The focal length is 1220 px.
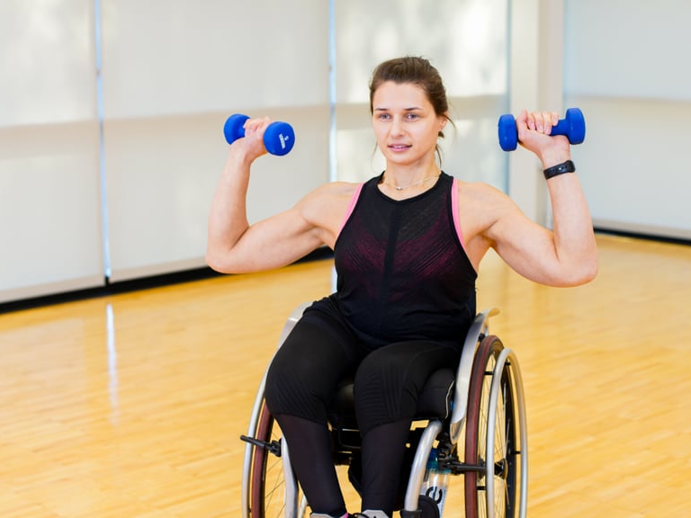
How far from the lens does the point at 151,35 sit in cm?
491

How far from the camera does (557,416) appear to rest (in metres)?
3.39

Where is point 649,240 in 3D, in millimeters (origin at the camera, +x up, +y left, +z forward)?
(92, -1514, 6107)

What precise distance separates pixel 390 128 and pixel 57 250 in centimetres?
283

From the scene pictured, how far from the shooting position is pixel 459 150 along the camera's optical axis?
624cm

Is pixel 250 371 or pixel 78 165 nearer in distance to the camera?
pixel 250 371

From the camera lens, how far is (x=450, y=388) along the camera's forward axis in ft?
6.75

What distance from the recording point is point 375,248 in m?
2.22

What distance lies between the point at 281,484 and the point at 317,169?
309 centimetres

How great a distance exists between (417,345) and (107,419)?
150 cm

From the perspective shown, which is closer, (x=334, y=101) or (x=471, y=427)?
(x=471, y=427)

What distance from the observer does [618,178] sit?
244 inches

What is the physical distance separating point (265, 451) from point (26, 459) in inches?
46.0

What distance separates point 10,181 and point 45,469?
185cm

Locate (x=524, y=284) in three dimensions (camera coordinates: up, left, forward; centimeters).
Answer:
(-11, -75, 514)

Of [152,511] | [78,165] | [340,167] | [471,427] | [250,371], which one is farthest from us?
[340,167]

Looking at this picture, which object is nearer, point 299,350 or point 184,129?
point 299,350

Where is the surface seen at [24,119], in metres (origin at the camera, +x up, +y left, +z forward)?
(0.53, 1.21, 4.58)

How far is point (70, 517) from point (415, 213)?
3.62ft

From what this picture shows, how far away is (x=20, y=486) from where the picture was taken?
289 cm

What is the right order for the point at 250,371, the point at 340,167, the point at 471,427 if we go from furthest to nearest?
the point at 340,167 → the point at 250,371 → the point at 471,427

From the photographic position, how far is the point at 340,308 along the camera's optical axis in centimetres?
230

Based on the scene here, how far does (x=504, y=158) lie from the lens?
255 inches
